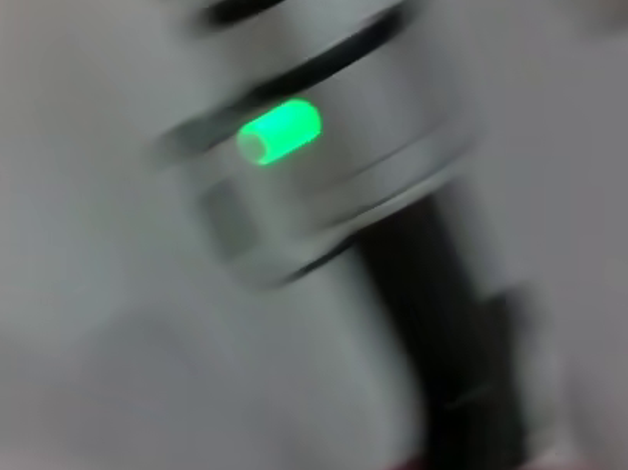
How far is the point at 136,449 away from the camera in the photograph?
1.455 feet

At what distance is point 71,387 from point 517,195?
30.1 cm

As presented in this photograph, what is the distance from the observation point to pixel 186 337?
0.495 meters

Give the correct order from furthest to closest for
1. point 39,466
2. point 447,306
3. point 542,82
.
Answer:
point 542,82
point 39,466
point 447,306

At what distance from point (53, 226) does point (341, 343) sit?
17.0 cm

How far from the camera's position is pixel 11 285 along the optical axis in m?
0.473

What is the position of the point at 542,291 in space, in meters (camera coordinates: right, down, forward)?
(0.140, 0.035, 0.576)

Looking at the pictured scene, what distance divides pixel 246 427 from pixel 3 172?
0.628 ft

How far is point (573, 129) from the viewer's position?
0.554 m

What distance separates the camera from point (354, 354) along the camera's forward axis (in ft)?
1.728

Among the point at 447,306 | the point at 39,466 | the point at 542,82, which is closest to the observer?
the point at 447,306

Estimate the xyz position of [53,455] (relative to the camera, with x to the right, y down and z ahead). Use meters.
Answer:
(-0.117, 0.099, 0.425)

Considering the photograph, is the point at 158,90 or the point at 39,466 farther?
the point at 158,90

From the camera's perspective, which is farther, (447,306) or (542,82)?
(542,82)

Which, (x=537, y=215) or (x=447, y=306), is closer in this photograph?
(x=447, y=306)

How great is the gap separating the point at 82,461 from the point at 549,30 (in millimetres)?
364

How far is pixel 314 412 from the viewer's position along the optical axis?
1.624 feet

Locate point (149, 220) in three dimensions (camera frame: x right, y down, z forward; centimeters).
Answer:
(-9.3, -0.8, 52.7)

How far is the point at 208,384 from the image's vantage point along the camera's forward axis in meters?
0.482

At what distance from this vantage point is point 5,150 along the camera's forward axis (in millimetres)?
520

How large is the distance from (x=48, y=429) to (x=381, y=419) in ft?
0.581

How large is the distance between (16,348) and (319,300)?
170 millimetres

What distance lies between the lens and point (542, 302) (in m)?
0.575
